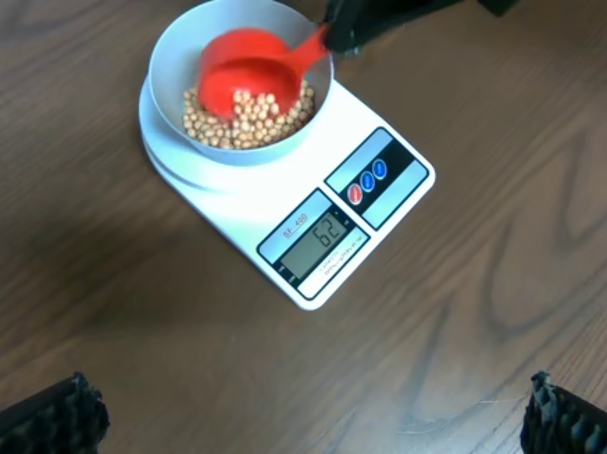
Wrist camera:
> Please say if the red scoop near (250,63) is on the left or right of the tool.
left
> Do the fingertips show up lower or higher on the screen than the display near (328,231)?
Lower.
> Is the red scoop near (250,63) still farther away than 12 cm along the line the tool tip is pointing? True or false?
True.
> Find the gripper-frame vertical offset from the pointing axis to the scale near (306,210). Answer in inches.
down 1.9
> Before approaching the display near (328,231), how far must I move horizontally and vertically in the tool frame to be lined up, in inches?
right 0.3; down 2.5
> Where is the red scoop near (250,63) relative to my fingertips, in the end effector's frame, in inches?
left 1.6; up 2.1; forward 8.9
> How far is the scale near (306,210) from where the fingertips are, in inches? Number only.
9.8
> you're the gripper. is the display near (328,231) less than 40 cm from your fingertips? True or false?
True.
